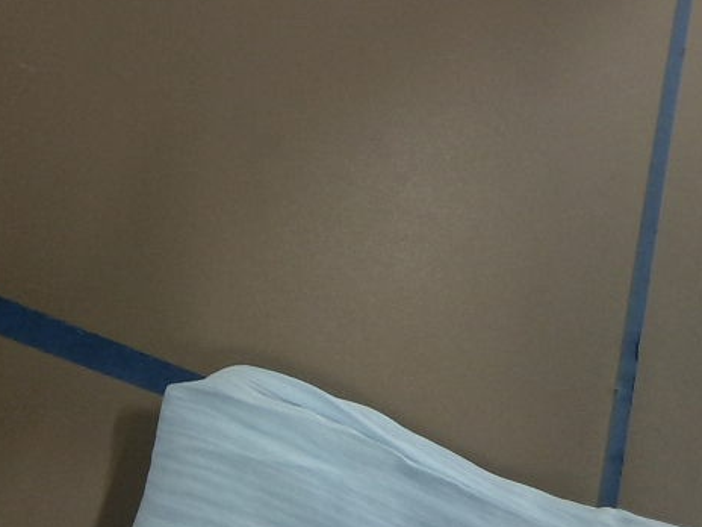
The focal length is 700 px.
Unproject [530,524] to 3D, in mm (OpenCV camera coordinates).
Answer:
(63, 93, 250)

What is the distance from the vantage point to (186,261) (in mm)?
219

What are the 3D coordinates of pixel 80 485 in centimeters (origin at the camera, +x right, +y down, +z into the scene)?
(-7.5, 6.2, 19.1)

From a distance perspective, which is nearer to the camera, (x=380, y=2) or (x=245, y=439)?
(x=245, y=439)

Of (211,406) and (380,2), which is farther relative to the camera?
(380,2)

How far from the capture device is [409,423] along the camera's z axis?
241mm

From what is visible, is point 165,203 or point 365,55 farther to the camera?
point 365,55

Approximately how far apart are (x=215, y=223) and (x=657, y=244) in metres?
0.20

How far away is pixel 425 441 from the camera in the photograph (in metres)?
0.24

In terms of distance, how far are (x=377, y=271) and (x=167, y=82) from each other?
95 millimetres

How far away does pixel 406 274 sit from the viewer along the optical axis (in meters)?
0.25

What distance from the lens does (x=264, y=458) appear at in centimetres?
20.4

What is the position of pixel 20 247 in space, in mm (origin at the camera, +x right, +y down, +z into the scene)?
(-94, -5, 197)

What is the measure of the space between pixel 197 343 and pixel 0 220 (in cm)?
6.6

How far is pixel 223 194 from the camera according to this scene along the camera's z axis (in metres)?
0.23

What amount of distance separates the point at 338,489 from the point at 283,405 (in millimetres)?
31

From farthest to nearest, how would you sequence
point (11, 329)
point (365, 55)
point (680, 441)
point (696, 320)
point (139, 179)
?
1. point (696, 320)
2. point (680, 441)
3. point (365, 55)
4. point (139, 179)
5. point (11, 329)

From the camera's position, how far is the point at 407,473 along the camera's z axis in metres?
0.23

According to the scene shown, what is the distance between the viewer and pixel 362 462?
219 millimetres

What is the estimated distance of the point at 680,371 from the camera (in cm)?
30.7

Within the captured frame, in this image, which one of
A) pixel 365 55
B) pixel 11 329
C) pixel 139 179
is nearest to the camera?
pixel 11 329

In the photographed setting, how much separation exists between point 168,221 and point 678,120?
0.826ft

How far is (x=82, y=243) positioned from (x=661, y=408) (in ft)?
0.78
